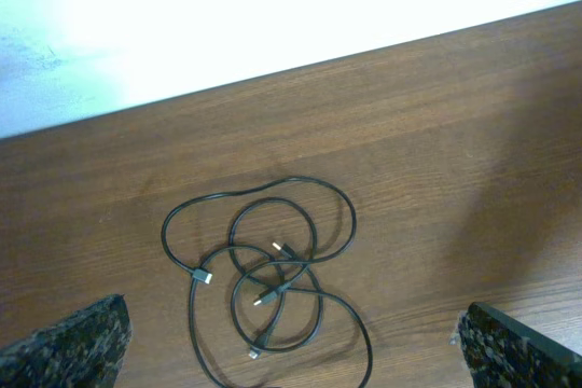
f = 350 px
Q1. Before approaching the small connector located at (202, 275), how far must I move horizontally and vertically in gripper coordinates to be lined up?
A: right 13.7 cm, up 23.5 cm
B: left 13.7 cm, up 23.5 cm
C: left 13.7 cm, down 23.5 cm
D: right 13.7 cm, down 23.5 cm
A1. C

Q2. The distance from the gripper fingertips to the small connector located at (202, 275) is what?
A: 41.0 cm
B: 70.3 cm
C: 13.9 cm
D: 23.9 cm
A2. A

